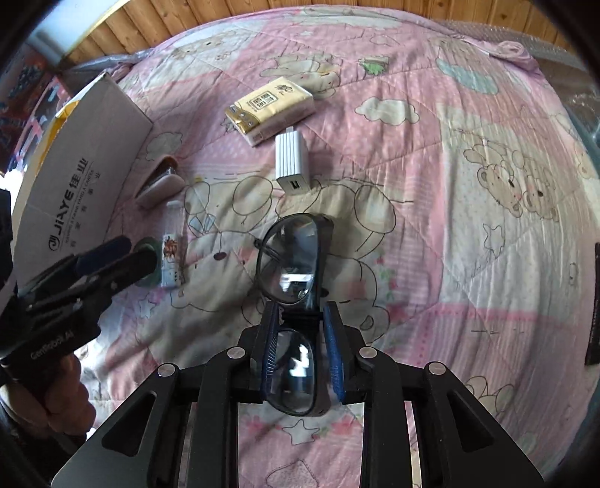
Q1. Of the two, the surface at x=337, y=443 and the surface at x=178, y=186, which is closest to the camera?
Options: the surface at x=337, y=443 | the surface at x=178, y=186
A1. the surface at x=337, y=443

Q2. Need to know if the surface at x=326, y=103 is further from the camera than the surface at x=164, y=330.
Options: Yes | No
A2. Yes

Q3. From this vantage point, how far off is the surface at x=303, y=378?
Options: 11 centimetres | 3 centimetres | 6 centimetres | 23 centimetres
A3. 11 centimetres

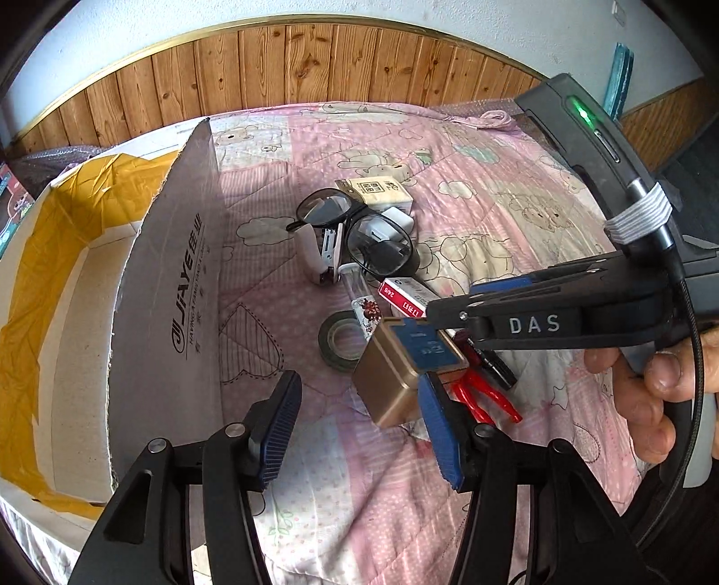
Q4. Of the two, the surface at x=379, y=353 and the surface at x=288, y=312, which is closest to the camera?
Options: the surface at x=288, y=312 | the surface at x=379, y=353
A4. the surface at x=379, y=353

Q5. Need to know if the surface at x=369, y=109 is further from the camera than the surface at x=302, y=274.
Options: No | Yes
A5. Yes

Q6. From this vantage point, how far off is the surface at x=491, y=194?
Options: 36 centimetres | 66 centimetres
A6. 36 centimetres

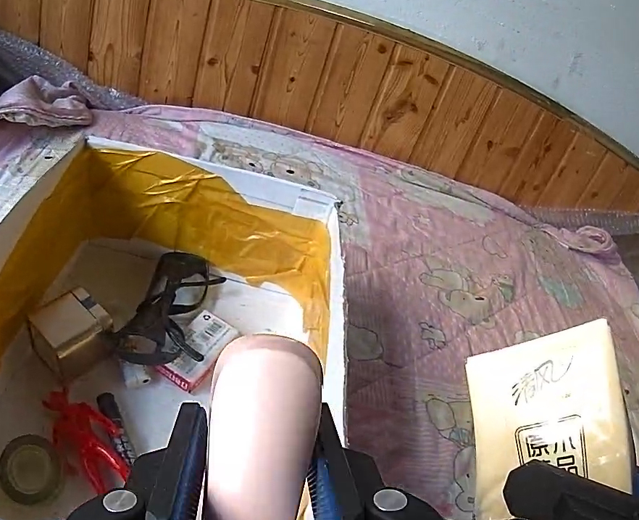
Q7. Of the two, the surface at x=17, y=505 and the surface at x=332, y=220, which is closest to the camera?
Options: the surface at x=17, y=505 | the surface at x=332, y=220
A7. the surface at x=17, y=505

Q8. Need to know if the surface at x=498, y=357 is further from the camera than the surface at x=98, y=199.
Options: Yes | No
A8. No

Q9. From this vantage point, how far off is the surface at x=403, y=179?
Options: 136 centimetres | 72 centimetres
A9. 72 centimetres

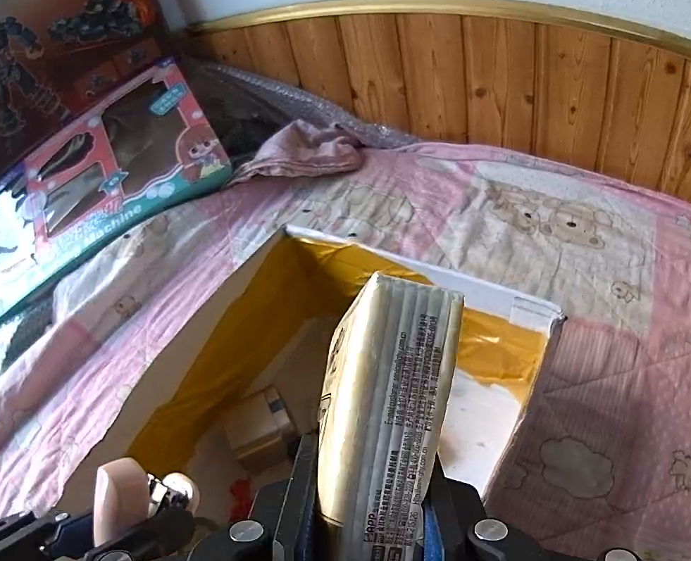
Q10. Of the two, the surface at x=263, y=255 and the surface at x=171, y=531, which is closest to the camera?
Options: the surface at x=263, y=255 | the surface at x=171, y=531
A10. the surface at x=171, y=531

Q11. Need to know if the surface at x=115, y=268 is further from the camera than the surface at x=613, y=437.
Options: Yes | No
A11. Yes

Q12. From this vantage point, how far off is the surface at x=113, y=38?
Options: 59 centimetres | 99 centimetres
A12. 59 centimetres

